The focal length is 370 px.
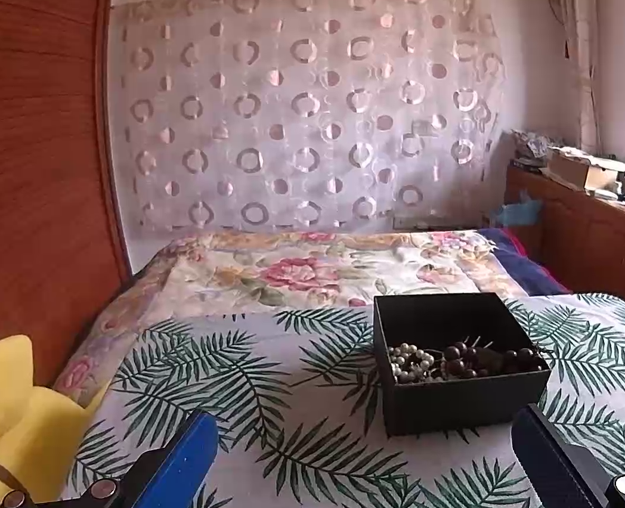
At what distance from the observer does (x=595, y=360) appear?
0.299 m

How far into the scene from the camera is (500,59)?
6.022 ft

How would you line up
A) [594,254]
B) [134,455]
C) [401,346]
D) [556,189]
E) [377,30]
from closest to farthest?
[134,455]
[401,346]
[594,254]
[556,189]
[377,30]

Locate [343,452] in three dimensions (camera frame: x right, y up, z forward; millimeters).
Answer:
(20, -147, 243)

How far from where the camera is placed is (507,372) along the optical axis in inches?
10.83

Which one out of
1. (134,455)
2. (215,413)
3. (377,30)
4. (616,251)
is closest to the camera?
(134,455)

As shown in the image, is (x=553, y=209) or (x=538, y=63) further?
(x=538, y=63)

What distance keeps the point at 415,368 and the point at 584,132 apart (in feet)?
7.107

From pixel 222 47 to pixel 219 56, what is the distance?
0.053 metres

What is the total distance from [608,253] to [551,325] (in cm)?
134.0

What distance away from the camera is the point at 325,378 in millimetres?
324

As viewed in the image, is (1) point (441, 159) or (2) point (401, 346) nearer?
(2) point (401, 346)

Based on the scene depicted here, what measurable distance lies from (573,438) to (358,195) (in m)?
2.010

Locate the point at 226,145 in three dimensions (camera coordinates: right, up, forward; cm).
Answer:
(-50.7, 63.4, 202.7)

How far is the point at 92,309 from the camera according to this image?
3.369 ft

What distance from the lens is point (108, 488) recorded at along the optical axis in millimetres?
62

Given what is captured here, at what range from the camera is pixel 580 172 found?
1.428 m

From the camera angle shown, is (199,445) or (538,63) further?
(538,63)

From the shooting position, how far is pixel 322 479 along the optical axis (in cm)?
22.1

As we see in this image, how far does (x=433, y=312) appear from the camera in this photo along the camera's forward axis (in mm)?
342

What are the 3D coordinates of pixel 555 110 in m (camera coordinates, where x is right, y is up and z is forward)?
(1.542, 1.031, 1.912)

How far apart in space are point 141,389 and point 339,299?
748 millimetres

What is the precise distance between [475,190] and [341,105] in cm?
97.5
